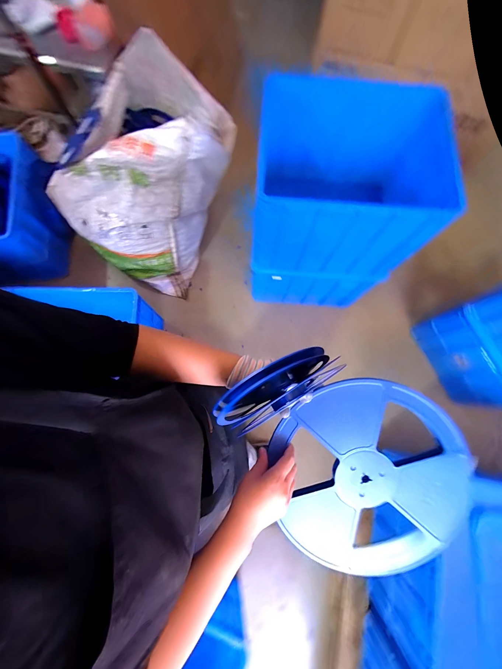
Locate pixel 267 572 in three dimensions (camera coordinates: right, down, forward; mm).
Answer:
(75, 1060, 1108)

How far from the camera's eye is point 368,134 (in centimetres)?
90.1

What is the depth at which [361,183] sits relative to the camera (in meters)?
1.037

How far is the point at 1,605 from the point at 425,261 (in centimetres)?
188.1

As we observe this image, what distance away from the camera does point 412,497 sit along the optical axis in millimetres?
406

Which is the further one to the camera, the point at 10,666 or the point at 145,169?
the point at 145,169

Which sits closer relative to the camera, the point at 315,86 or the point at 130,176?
the point at 315,86

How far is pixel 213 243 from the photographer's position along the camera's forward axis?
1.458 metres

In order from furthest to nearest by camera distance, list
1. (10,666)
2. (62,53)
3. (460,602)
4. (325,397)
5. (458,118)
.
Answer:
1. (62,53)
2. (458,118)
3. (460,602)
4. (325,397)
5. (10,666)

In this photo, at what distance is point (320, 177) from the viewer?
1.040 metres

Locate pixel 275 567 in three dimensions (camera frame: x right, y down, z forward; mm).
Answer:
(111, 1042, 1112)

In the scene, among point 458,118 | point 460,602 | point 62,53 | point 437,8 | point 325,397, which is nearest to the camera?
point 325,397

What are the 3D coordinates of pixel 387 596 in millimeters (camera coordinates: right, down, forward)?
(489, 936, 888)

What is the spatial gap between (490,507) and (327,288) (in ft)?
3.011

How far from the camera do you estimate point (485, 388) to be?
1.100 metres

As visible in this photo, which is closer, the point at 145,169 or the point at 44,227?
the point at 145,169

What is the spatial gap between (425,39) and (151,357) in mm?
1747

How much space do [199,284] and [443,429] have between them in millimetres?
1300

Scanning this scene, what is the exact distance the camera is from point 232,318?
4.823 ft

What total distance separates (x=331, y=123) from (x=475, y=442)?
162.4 centimetres

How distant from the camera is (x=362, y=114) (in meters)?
0.848

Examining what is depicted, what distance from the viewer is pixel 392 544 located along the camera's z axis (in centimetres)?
43.0

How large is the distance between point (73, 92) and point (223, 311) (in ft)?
6.491
